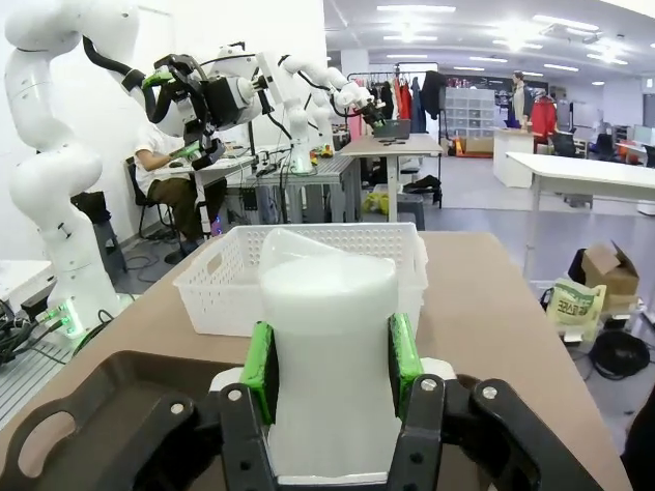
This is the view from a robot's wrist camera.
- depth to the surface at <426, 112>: 376 centimeters
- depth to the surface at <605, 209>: 378 centimeters
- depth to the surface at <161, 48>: 353 centimeters
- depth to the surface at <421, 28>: 517 centimeters
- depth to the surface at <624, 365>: 131 centimeters
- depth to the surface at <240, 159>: 242 centimeters
